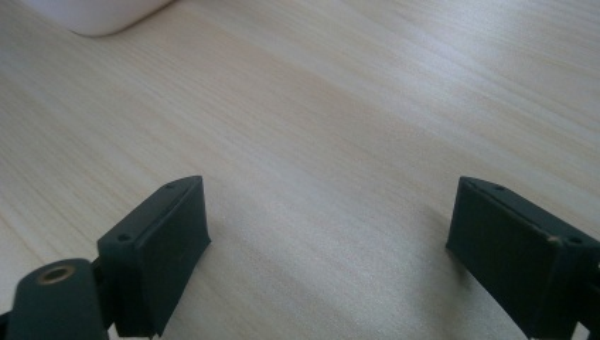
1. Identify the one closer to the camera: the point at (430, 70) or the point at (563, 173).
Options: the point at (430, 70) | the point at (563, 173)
the point at (563, 173)
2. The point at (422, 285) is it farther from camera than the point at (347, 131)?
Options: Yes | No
No
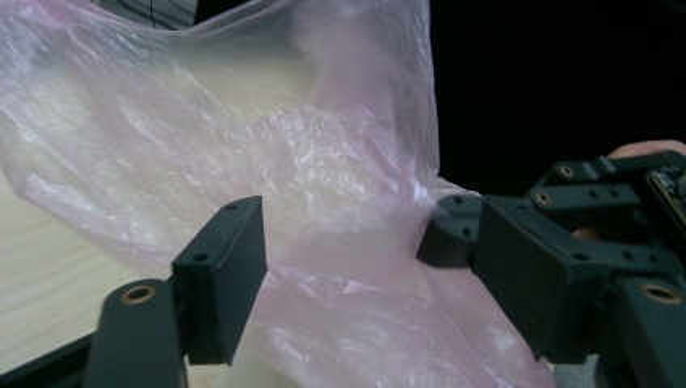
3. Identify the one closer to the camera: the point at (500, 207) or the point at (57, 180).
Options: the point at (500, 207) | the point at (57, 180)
the point at (500, 207)
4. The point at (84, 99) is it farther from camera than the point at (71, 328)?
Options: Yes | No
Yes
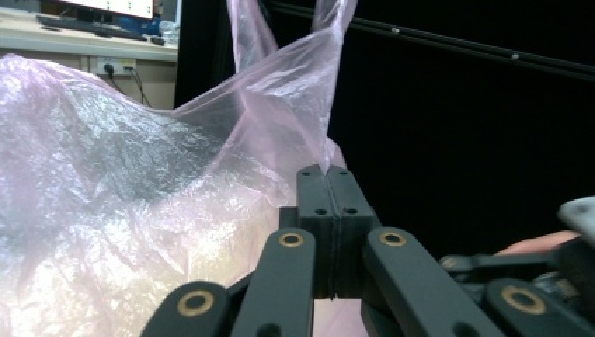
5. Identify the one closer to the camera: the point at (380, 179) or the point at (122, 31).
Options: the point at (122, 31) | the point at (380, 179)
the point at (380, 179)
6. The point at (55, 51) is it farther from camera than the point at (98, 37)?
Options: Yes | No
No
